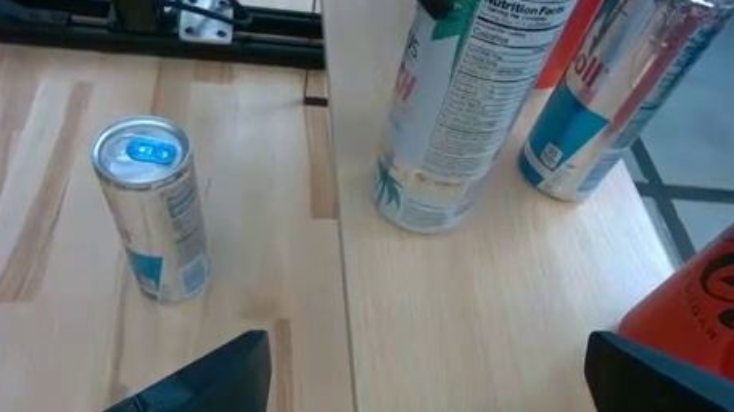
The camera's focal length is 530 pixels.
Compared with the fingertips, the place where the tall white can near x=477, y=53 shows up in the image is higher.
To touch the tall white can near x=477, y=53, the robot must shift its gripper 0.02 meters to the right, 0.06 meters up and 0.11 meters forward.
